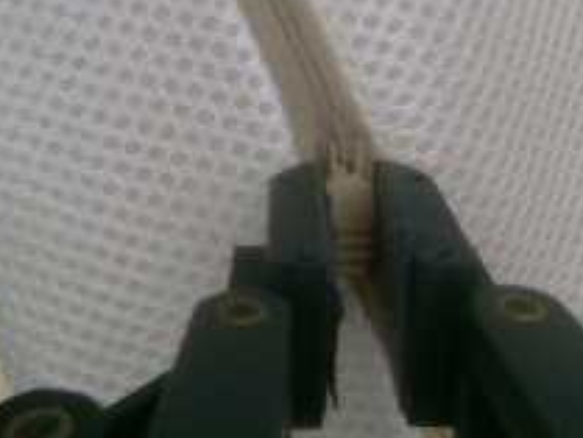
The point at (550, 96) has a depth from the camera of 113 millimetres.
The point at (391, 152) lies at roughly 100 millimetres from the camera.
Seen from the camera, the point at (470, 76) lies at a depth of 106 millimetres.
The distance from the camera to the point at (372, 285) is 95 millimetres.
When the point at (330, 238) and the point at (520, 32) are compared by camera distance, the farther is the point at (520, 32).
